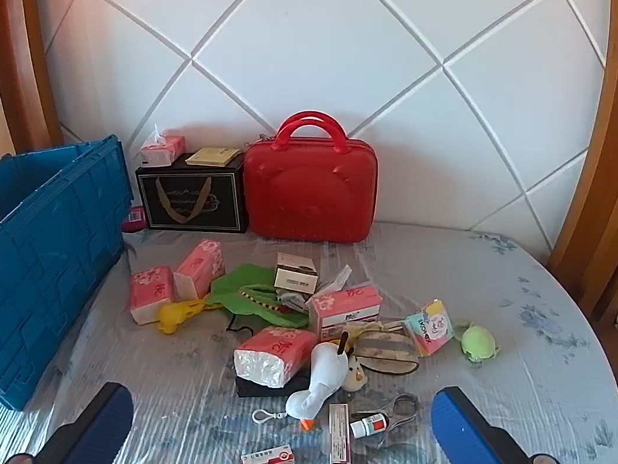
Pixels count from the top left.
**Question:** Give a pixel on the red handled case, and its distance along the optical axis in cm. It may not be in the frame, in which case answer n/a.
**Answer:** (309, 191), 76 cm

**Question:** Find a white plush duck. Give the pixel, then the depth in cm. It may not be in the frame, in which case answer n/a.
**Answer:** (321, 380), 50 cm

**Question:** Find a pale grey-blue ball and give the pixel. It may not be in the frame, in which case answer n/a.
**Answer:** n/a

